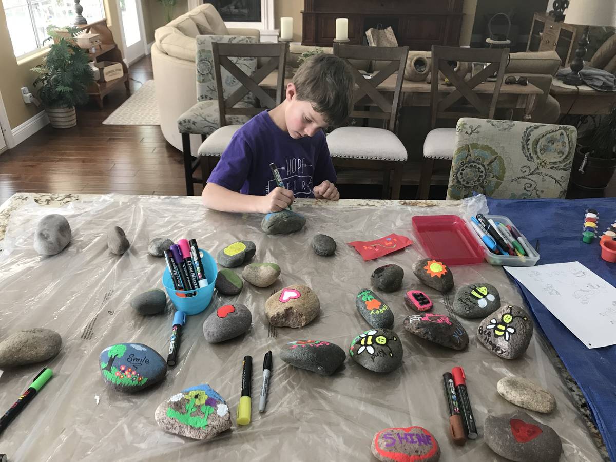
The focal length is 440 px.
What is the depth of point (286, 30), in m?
3.420
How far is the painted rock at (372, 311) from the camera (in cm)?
85.4
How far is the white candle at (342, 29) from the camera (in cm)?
325.0
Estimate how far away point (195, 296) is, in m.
0.853
